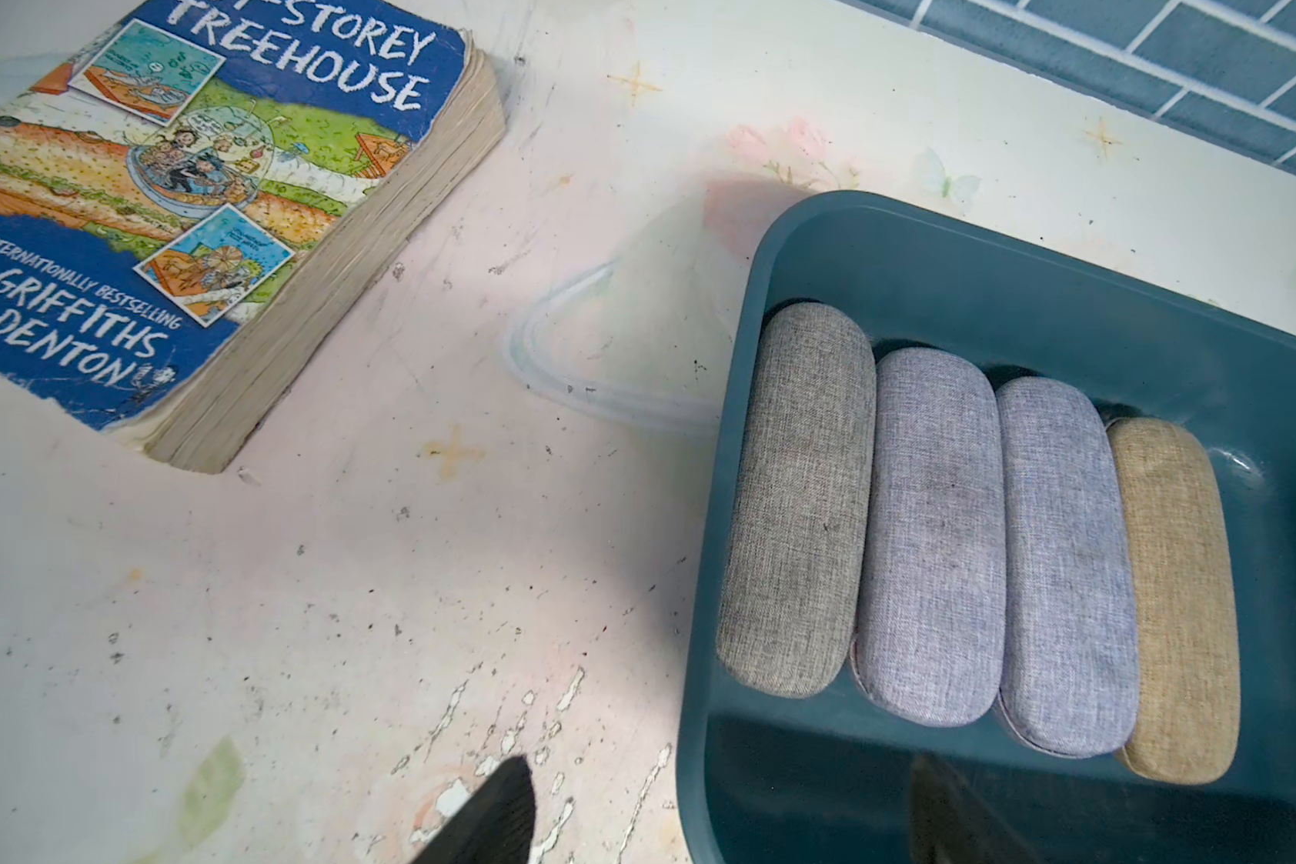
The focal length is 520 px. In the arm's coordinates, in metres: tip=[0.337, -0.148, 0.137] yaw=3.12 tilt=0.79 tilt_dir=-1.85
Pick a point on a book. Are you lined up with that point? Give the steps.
Book: at (198, 214)
Where the gripper would land, going straight down: (674, 709)
Error right in the picture ≈ -0.175 m
Error up in the picture ≈ 0.160 m
Picture right, in the arm's axes = (cos(yaw), sin(yaw)) = (cos(3.12), sin(3.12)) = (-1.000, 0.022)
Picture up, in the arm's axes = (-sin(yaw), cos(yaw)) = (-0.022, -1.000)
Move = error right · picture right + error up · picture up = -0.175 · (-1.000, 0.022) + 0.160 · (-0.022, -1.000) = (0.171, -0.164) m
Target = tip + move = (0.337, -0.148) + (0.171, -0.164) = (0.508, -0.312) m
Distance to move = √(0.171² + (-0.164)²) = 0.237 m
Lined up (within 0.02 m)? 0.237 ≥ 0.02, so no
